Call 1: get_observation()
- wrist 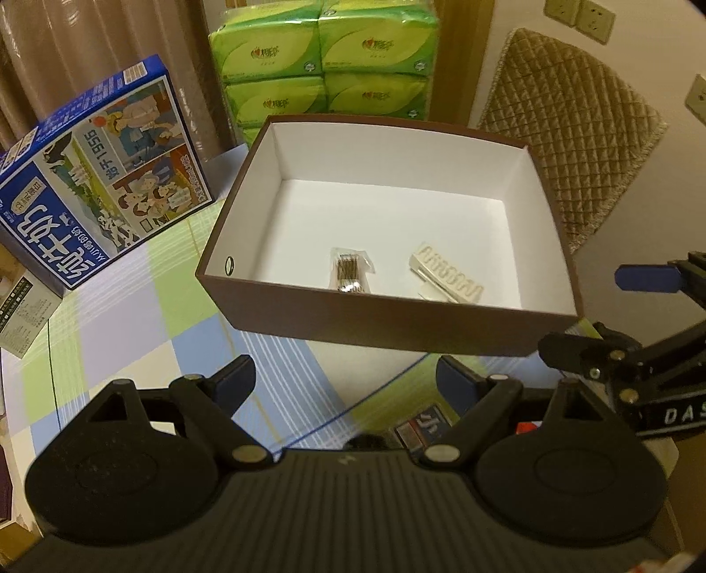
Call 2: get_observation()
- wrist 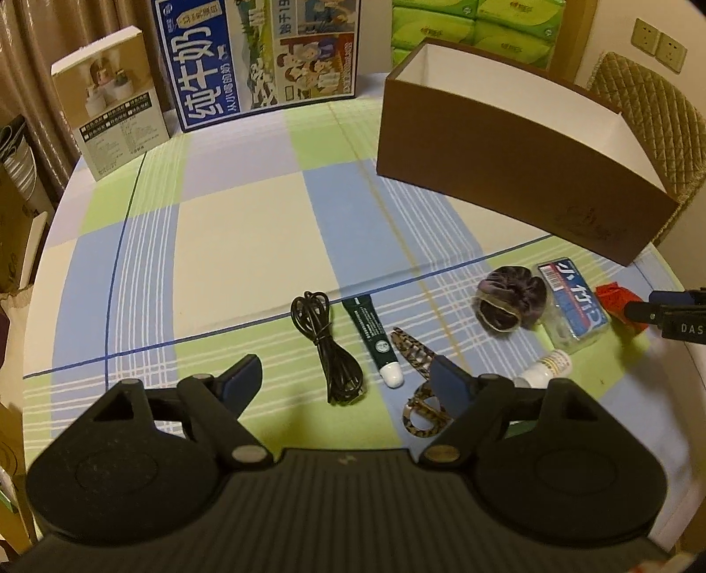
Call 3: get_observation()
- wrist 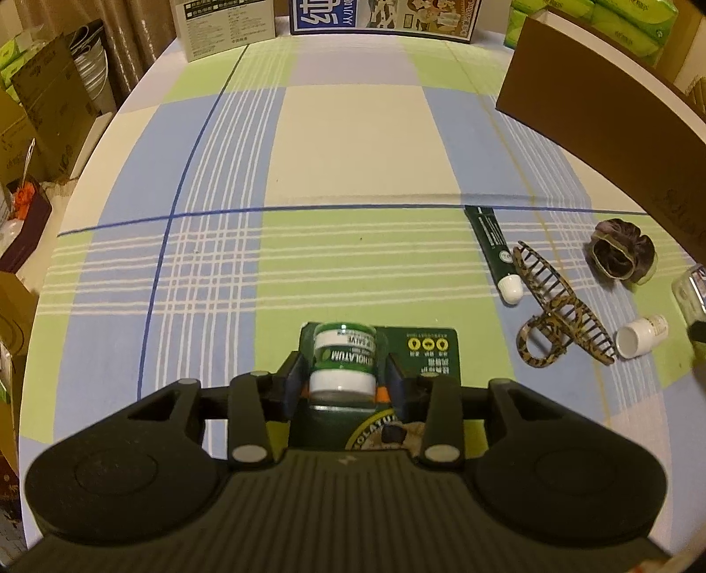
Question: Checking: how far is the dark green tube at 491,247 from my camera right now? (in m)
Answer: Roughly 0.209 m.

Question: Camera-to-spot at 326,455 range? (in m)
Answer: Roughly 0.061 m.

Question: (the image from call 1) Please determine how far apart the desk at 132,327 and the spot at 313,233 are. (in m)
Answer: Roughly 0.277 m.

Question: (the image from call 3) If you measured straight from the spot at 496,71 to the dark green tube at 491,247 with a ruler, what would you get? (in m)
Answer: Roughly 0.333 m.

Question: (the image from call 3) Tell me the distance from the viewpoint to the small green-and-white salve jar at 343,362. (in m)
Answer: Roughly 0.137 m.

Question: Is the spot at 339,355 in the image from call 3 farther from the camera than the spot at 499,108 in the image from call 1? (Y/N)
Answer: N.

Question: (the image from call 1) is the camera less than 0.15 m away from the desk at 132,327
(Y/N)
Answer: N.

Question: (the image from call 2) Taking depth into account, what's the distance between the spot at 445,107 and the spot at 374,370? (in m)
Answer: Roughly 0.244 m.

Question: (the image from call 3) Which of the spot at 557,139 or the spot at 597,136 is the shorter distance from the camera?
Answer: The spot at 597,136.

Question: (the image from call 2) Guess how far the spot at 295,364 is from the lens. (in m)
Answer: Roughly 0.242 m.

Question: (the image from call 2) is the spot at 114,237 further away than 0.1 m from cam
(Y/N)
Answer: Y.

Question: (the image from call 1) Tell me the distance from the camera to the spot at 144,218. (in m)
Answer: Roughly 0.402 m.

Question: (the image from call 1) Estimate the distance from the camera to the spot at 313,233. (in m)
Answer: Roughly 0.433 m.

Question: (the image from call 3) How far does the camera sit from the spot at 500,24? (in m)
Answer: Roughly 0.442 m.

